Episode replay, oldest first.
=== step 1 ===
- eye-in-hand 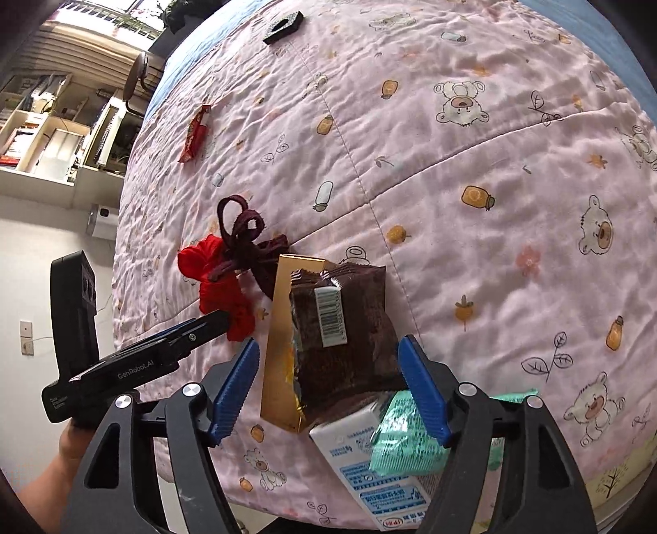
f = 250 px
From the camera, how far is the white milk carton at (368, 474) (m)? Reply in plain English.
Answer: The camera is 0.126 m from the white milk carton at (368, 474).
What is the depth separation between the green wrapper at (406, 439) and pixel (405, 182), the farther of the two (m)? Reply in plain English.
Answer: Around 0.064 m deeper.
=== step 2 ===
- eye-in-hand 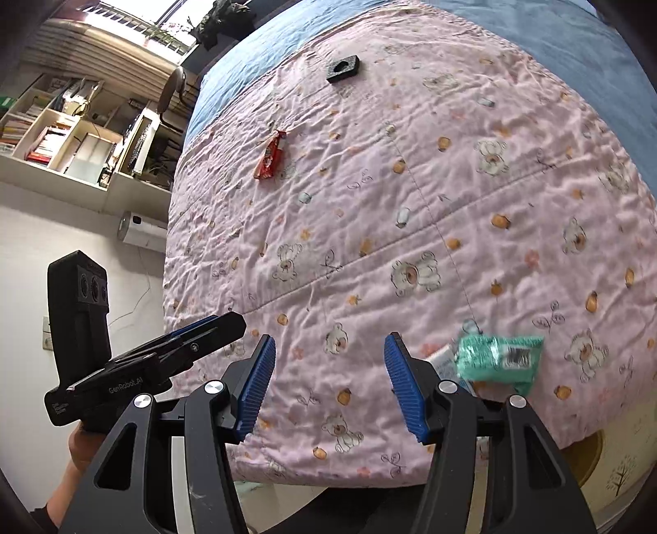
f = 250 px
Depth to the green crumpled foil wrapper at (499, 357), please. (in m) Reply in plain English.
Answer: The depth is 0.173 m.
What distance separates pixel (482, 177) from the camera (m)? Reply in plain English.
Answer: The depth is 0.243 m.
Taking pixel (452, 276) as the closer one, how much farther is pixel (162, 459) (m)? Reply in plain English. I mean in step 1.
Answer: That's about 0.180 m.
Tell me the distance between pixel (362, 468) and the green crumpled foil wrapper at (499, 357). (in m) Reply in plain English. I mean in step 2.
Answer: 0.219 m or so.
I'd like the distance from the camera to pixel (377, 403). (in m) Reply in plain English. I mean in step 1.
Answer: It's about 0.138 m away.
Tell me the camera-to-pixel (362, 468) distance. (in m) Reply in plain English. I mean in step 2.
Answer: Depth: 0.253 m.
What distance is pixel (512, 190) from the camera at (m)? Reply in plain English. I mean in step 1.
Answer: Around 0.128 m.
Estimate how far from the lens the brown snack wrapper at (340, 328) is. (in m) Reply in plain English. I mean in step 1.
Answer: It's 0.141 m away.
